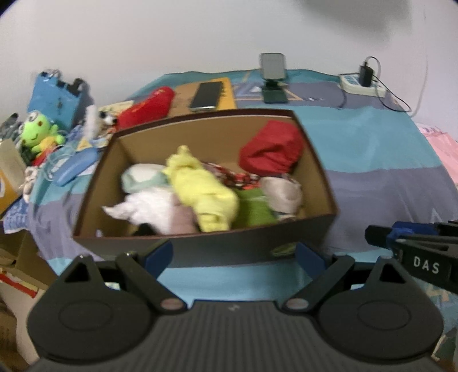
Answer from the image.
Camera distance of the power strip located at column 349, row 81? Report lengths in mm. From the viewpoint of this photo, the power strip located at column 349, row 81 is 579 millimetres away.
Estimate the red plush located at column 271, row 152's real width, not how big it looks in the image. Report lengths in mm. The real-world width of the red plush located at column 271, row 152 is close to 76 millimetres.
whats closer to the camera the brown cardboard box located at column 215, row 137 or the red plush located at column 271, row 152 Of the brown cardboard box located at column 215, row 137 and the red plush located at column 271, row 152, the shallower in depth is the red plush.
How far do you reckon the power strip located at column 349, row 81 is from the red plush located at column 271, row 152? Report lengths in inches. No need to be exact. The direct distance between the power strip located at column 349, row 81 and the red plush located at column 271, row 152 works out to 21 inches.
